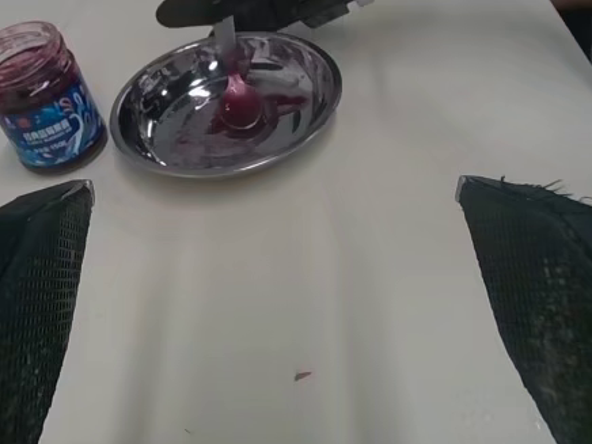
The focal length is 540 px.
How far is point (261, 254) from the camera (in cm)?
26.6
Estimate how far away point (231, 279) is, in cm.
25.8
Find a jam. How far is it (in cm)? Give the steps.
Location: (26, 75)
Endpoints: (6, 29), (69, 168)
Span in pixels = √((69 - 6)² + (168 - 29)²) = 153 px
True span ≈ 8.8 cm
Depth = focal length · true span / span in pixels = 540 · 8.8 / 153 = 31.1 cm
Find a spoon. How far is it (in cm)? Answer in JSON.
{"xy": [241, 112], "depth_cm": 32.8}
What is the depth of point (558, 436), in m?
0.074
